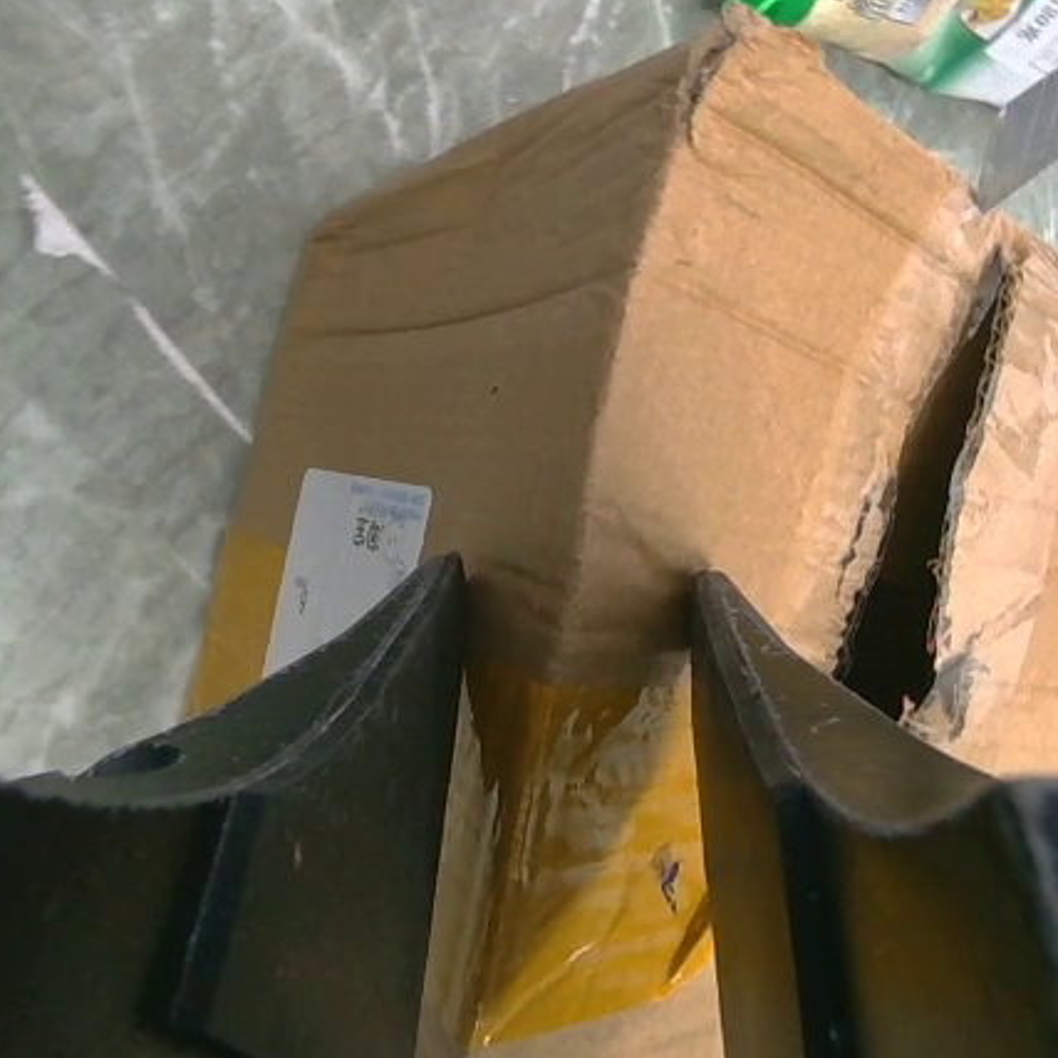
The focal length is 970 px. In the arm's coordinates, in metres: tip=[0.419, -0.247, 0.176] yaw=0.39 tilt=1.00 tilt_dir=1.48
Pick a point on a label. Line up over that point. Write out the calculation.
Label: pixel (355, 551)
Spot straight below the gripper: (580, 587)
Gap right in the image: about -0.015 m
Gap up in the image: about 0.001 m
Image right, in the arm's axes = (cos(yaw), sin(yaw)) = (cos(0.39), sin(0.39)) = (0.925, 0.380)
Image up, in the arm's axes = (-sin(yaw), cos(yaw)) = (-0.380, 0.925)
Move = gap right * image right + gap up * image up = -0.015 * (0.925, 0.380) + 0.001 * (-0.380, 0.925) = (-0.014, -0.005) m
New position = tip + move = (0.419, -0.247) + (-0.014, -0.005) = (0.405, -0.252) m
Distance to move = sqrt((-0.014)^2 + (-0.005)^2) = 0.015 m
Lined up before moving (within 0.02 m)? 0.015 < 0.02, so yes
